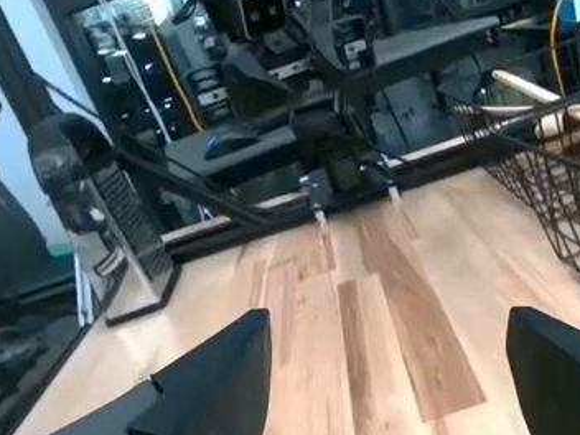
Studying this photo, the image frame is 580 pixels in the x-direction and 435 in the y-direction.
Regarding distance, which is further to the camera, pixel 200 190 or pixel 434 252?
pixel 200 190

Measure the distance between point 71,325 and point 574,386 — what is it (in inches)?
29.35

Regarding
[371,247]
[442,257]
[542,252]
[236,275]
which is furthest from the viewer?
[236,275]

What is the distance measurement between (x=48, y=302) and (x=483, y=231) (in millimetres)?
630

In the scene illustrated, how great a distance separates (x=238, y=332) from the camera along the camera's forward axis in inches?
3.68

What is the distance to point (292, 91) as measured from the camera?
51.6cm

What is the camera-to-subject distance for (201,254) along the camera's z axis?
780 mm

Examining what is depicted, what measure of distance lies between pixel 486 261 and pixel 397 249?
0.113 meters

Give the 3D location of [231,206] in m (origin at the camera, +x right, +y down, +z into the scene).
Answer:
(-0.078, -0.014, 0.757)

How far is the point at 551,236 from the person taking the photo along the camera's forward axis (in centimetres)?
47.8

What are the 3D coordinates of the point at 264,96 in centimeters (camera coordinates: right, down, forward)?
(-2.1, -10.6, 47.8)

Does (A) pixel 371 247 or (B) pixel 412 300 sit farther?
(A) pixel 371 247

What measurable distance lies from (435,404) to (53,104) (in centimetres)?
56.5

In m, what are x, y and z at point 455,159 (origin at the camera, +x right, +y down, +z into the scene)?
(0.237, -0.083, 0.744)

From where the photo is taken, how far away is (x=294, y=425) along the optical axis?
0.370 meters

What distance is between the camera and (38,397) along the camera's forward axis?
21.72 inches

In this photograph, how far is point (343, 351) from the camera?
43.1 centimetres

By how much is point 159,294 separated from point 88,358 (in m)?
0.108

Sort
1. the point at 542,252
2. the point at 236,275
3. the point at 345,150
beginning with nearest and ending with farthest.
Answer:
the point at 542,252, the point at 236,275, the point at 345,150

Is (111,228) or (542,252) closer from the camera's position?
(542,252)

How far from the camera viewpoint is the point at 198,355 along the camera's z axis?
0.276ft

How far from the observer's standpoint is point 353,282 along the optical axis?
1.765 feet

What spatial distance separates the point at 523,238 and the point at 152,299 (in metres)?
0.426
